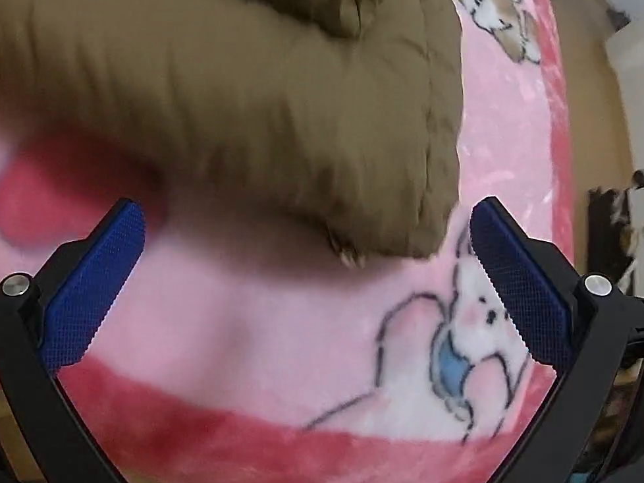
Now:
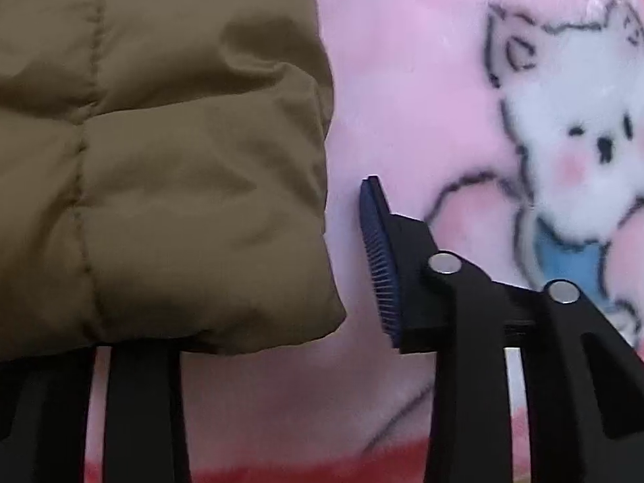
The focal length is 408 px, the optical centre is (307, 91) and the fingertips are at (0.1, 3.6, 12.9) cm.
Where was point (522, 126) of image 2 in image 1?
[460, 282]
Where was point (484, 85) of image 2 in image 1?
[452, 253]
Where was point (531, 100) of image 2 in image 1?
[469, 271]
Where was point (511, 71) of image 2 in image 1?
[467, 253]
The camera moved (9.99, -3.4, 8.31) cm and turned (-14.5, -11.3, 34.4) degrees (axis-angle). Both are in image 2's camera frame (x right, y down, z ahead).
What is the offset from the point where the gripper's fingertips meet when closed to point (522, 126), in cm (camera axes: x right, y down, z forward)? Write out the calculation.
Same point in image 1: (460, 282)
Lens distortion: too large to triangulate
Depth ≈ 13.6 cm
Right of the camera ≈ 8.0 cm
Down from the camera ≈ 1.3 cm
From the fingertips = (right, down, depth) − fingertips = (8.0, 1.3, 13.6) − (0.1, 3.6, 12.9) = (7.9, -2.3, 0.7) cm
Would closing now pinch that exact spot? no
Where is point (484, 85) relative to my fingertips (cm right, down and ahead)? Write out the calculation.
Same point in image 1: (452, 253)
Lens distortion: too large to triangulate
Depth ≈ 14.2 cm
Right of the camera ≈ 6.6 cm
Down from the camera ≈ -0.2 cm
From the fingertips = (right, down, depth) − fingertips = (6.6, -0.2, 14.2) − (0.1, 3.6, 12.9) = (6.5, -3.8, 1.3) cm
Would closing now pinch that exact spot? no
